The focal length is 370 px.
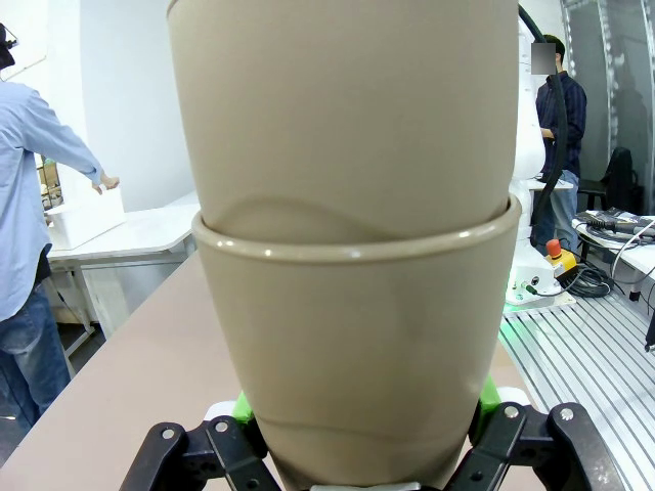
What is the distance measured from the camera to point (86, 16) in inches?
55.10

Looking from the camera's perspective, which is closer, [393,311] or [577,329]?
[393,311]

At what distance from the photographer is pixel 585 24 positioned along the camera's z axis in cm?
230.4

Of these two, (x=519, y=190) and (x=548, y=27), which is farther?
(x=548, y=27)

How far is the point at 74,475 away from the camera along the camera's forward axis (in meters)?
0.271

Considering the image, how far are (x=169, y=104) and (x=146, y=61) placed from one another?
0.422 m

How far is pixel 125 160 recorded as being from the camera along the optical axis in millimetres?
1980

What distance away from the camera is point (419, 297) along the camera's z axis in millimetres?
62

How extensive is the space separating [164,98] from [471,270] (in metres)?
2.845

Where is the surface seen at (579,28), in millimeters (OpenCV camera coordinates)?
(2320, -2065, 2394)

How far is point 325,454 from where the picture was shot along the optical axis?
0.083 meters

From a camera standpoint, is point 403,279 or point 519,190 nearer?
point 403,279

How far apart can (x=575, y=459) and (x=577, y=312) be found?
0.837 m

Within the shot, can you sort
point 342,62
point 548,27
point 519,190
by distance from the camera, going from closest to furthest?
point 342,62 → point 519,190 → point 548,27

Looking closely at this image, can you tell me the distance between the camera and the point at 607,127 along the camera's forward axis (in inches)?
96.71

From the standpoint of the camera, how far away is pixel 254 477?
7.6cm

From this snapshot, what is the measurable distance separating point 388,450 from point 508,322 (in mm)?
755

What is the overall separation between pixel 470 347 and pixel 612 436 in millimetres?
559

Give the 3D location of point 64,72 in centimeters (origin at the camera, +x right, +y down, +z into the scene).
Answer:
(-140.6, -96.3, 146.0)

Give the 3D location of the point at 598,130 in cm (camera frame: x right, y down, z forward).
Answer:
(241.6, -108.8, 257.0)

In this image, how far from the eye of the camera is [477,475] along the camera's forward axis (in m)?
0.070

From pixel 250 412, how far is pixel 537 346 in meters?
0.701

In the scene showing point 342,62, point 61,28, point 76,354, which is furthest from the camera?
point 76,354
